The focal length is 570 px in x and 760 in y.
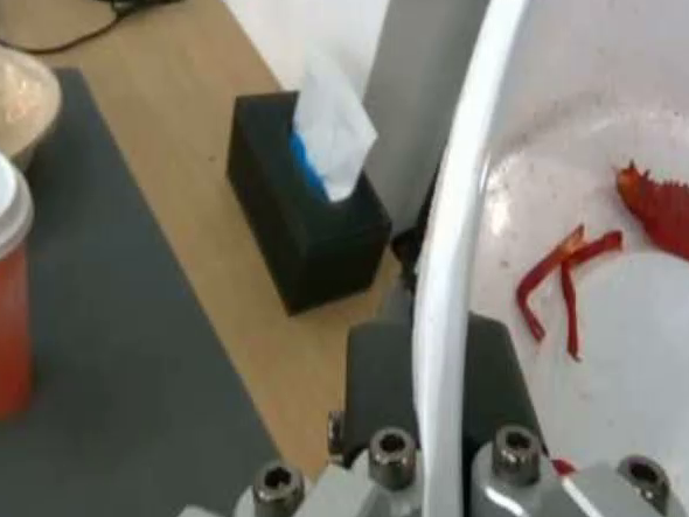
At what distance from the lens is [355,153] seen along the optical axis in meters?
0.660

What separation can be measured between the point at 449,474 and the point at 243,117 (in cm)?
65.8

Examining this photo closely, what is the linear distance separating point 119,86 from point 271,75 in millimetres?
234

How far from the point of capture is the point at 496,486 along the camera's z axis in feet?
0.295

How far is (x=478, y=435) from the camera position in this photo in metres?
0.100

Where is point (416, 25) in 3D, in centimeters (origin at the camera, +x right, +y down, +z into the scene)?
(9.8, -23.5, 77.5)

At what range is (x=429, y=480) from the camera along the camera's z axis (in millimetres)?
93

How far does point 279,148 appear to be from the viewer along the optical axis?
27.73 inches

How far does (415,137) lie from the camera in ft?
3.029

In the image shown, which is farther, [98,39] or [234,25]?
[234,25]

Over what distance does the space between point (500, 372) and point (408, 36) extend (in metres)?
0.710

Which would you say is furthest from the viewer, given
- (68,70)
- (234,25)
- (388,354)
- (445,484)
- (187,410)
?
(234,25)

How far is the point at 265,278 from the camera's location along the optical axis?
0.714 m

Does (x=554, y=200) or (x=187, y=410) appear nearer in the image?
(x=554, y=200)

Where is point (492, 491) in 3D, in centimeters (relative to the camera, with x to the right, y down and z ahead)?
(2.4, 2.8, 8.9)

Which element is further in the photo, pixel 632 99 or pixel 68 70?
pixel 68 70

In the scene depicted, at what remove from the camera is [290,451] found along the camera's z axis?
0.599 m

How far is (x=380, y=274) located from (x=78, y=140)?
409mm

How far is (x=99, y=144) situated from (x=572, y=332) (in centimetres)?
70.2

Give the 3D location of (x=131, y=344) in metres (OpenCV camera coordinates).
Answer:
(-0.228, 0.070, 0.612)

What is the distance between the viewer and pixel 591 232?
0.604 ft

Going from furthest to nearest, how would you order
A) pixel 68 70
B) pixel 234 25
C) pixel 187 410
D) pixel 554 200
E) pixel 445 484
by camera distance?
pixel 234 25 > pixel 68 70 > pixel 187 410 > pixel 554 200 > pixel 445 484

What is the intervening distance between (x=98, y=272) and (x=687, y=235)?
60.6 centimetres
